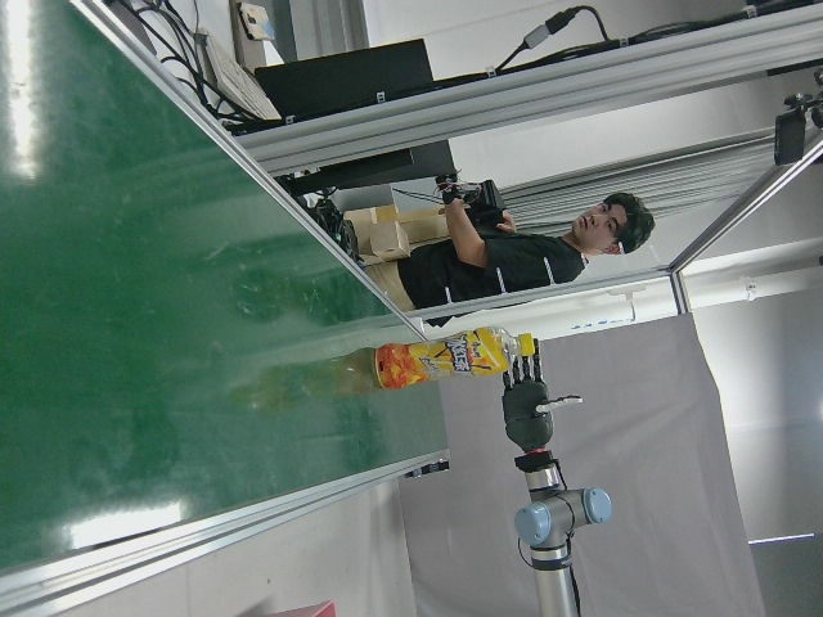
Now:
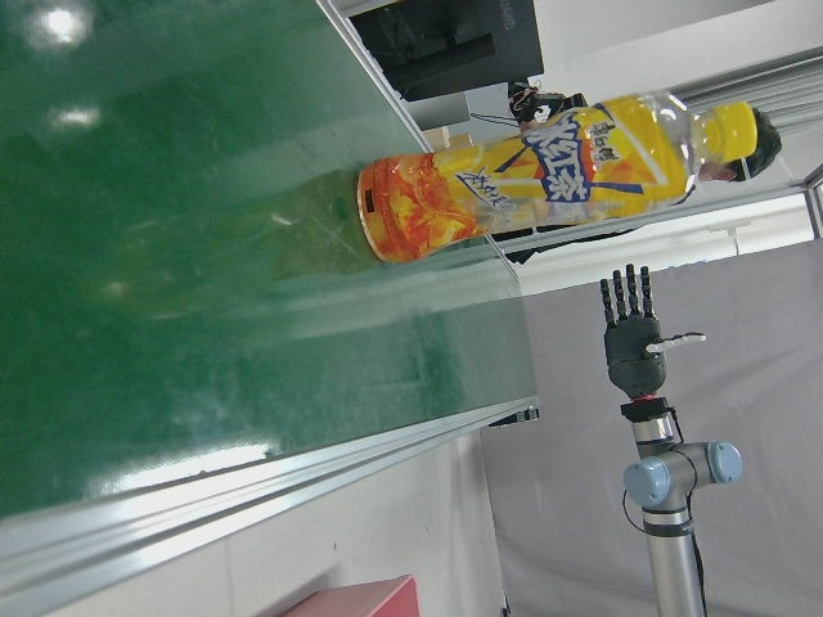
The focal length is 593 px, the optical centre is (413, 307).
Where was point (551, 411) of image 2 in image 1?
[460, 463]
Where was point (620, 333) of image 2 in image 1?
[515, 395]
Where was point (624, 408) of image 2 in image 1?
[517, 460]
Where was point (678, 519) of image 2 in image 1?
[558, 555]
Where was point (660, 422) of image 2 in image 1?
[548, 472]
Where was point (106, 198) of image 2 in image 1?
[190, 376]
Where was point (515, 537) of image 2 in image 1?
[428, 580]
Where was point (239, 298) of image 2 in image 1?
[240, 413]
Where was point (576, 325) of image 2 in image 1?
[484, 385]
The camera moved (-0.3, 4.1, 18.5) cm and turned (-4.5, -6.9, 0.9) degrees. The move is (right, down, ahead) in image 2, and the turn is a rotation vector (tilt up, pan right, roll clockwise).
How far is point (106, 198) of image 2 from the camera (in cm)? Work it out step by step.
Same point in image 1: (190, 376)
Lens distortion: small
With the camera's turn undone = (190, 376) rotated by (4.5, 6.9, -0.9) degrees = (270, 330)
Shift in x = 270 - 106 = 164 px
Pixels from centre = 270 - 413 = -143 px
Depth = (focal length * move right - pixels from centre * move ahead) / shift = (593 * (-0.3) - (-143) * 18.5) / 164 = (-177.9 - (-2645.5)) / 164 = 2467.6 / 164 = 15.0 cm
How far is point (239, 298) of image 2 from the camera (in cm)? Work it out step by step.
Same point in image 1: (240, 413)
Lens distortion: small
With the camera's turn undone = (240, 413) rotated by (4.5, 6.9, -0.9) degrees = (318, 365)
Shift in x = 318 - 239 = 79 px
Pixels from centre = 318 - 413 = -95 px
Depth = (focal length * move right - pixels from centre * move ahead) / shift = (593 * (-0.3) - (-95) * 18.5) / 79 = (-177.9 - (-1757.5)) / 79 = 1579.6 / 79 = 20.0 cm
